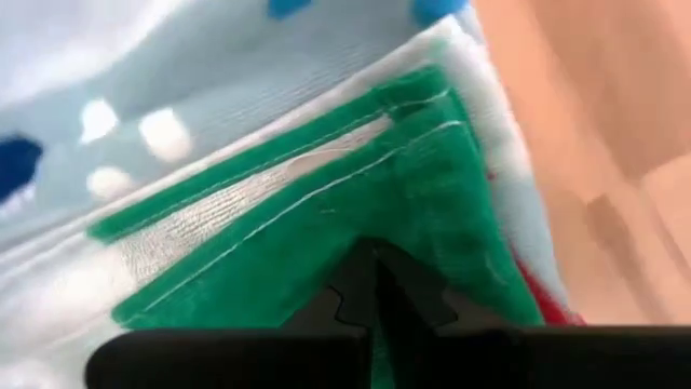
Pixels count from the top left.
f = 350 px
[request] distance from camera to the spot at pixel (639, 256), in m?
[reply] I'd estimate 0.110 m.
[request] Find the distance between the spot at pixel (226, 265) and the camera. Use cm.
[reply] The camera is 11.3 cm from the spot at pixel (226, 265).
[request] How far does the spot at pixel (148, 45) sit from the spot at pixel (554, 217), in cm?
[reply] About 13.7 cm.
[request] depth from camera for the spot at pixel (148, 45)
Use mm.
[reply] The camera is 106 mm from the spot at pixel (148, 45).
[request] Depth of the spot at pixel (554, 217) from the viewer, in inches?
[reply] It's 4.4 in away.
